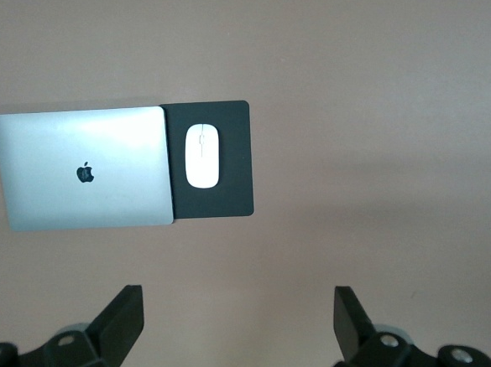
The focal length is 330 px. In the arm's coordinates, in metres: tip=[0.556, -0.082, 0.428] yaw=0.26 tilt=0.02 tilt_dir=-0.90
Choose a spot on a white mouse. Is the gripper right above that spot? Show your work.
White mouse: pixel (202, 135)
Spot straight below the gripper: (251, 188)
Error right in the picture ≈ -0.083 m
Error up in the picture ≈ 0.098 m
Picture right, in the arm's axes = (cos(yaw), sin(yaw)) = (cos(0.26), sin(0.26)) = (0.966, 0.257)
Picture up, in the arm's axes = (-sin(yaw), cos(yaw)) = (-0.257, 0.966)
Move = error right * picture right + error up * picture up = -0.083 * (0.966, 0.257) + 0.098 * (-0.257, 0.966) = (-0.105, 0.073) m
New position = tip + move = (0.556, -0.082) + (-0.105, 0.073) = (0.451, -0.009) m
Distance to move = sqrt((-0.105)^2 + 0.073^2) = 0.128 m
Lined up (within 0.02 m)? 0.128 >= 0.02, so no
